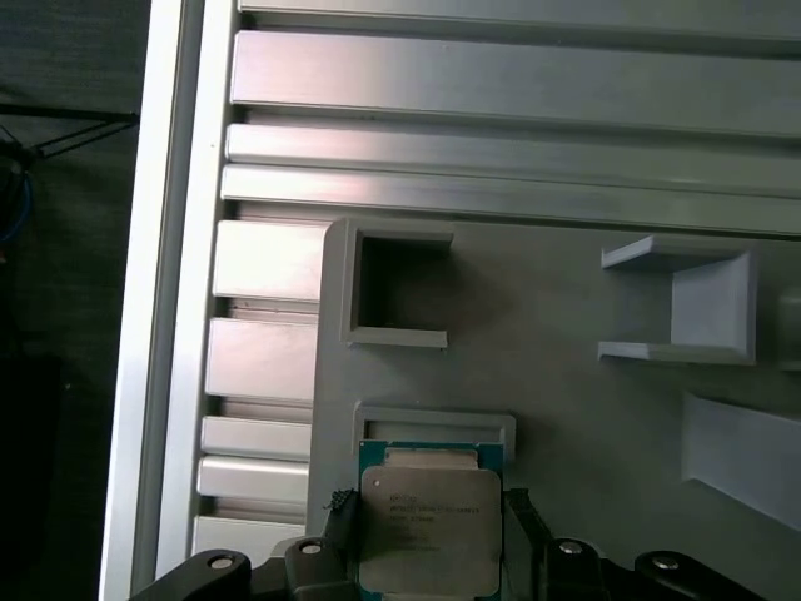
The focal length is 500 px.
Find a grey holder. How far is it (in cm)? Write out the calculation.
Pixel: (714, 272)
Opposite edges: (676, 360), (681, 238)
Apparent size = sqrt((681 - 676)^2 + (360 - 238)^2) = 122 px
Physical size: about 3.8 cm
Distance = focal length * physical size / apparent size = 500 * 3.8 / 122 = 15.6 cm
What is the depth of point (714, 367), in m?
0.188
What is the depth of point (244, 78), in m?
0.205
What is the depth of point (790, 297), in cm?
18.7
